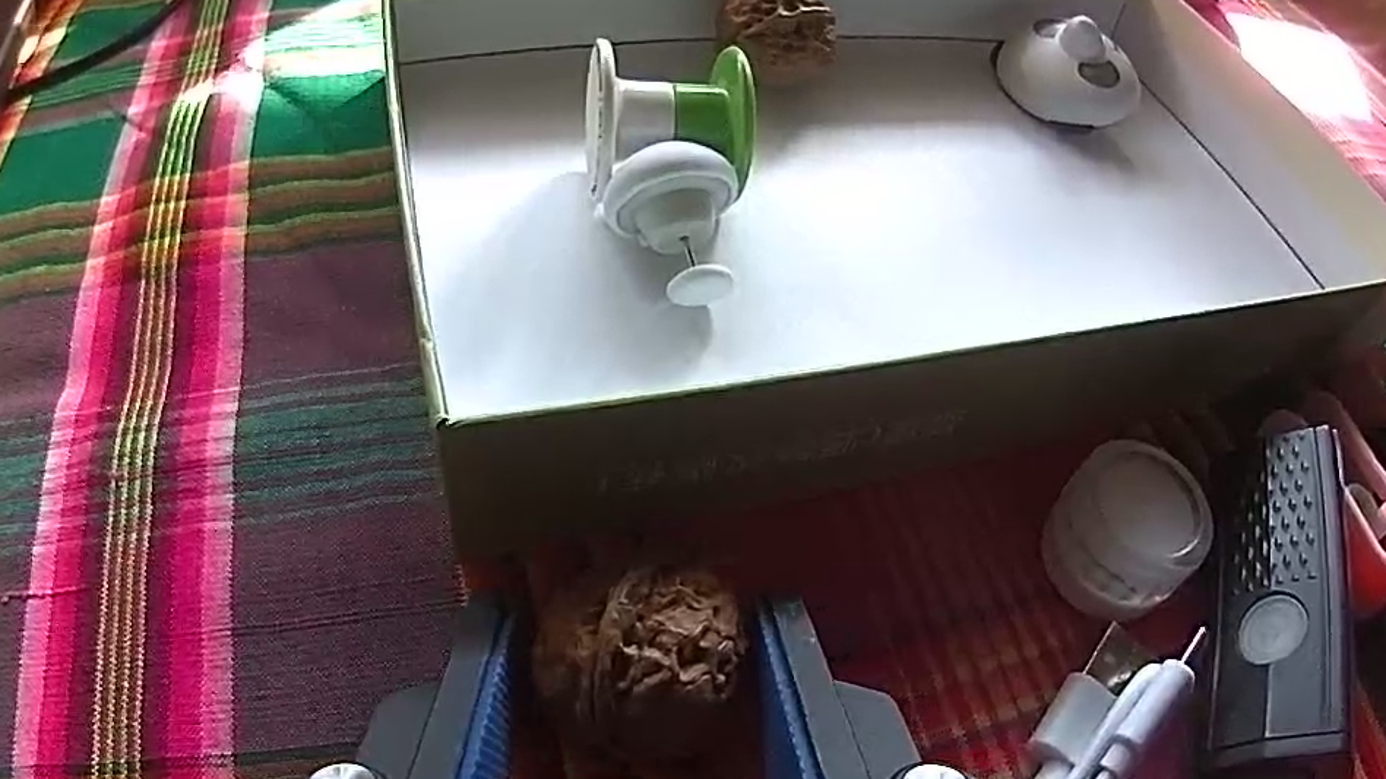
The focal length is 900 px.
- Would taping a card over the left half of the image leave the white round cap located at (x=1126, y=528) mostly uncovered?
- yes
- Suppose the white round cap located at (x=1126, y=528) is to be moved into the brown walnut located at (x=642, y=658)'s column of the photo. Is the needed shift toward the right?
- no
